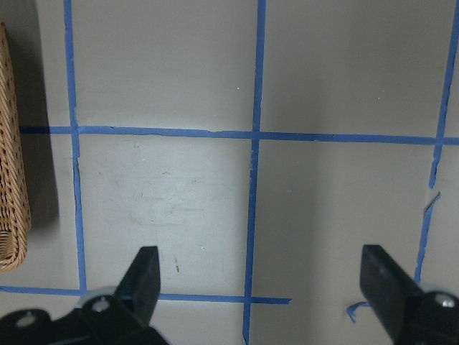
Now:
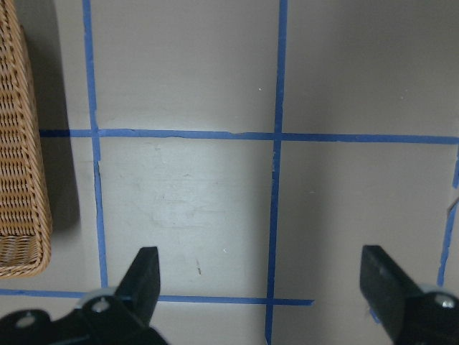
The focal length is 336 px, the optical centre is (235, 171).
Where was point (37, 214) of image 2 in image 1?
[13, 210]
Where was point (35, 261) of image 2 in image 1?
[11, 257]
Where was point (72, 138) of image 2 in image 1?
[52, 135]
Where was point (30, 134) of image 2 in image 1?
[7, 130]
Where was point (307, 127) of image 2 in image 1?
[284, 126]
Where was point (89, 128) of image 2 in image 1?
[68, 125]
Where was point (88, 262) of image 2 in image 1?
[67, 259]
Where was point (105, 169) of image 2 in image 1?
[84, 166]
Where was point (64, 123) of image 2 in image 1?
[44, 120]
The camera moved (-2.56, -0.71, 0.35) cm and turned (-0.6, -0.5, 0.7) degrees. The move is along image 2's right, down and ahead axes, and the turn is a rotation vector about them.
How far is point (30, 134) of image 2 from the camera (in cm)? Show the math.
Match in image 1: (7, 130)
Lens distortion: small
Without the rotation = (7, 130) rotated by (0.6, 0.5, -0.7) degrees = (10, 129)
Disparity in x = 10 − 30 = -20 px
Pixels from centre = 10 − 235 = -225 px
Depth = (focal length × move right − pixels from centre × move ahead) / disparity = (336 × (-2.56) − (-225) × 0.35) / (-20) = (-860.16 − (-78.75)) / (-20) = -781.41 / (-20) = 39.1 cm
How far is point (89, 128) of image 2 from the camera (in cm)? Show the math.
Match in image 1: (68, 125)
Lens distortion: small
Without the rotation = (68, 125) rotated by (0.6, 0.5, -0.7) degrees = (71, 124)
Disparity in x = 71 − 89 = -18 px
Pixels from centre = 71 − 235 = -164 px
Depth = (focal length × move right − pixels from centre × move ahead) / disparity = (336 × (-2.56) − (-164) × 0.35) / (-18) = (-860.16 − (-57.4)) / (-18) = -802.76 / (-18) = 44.6 cm
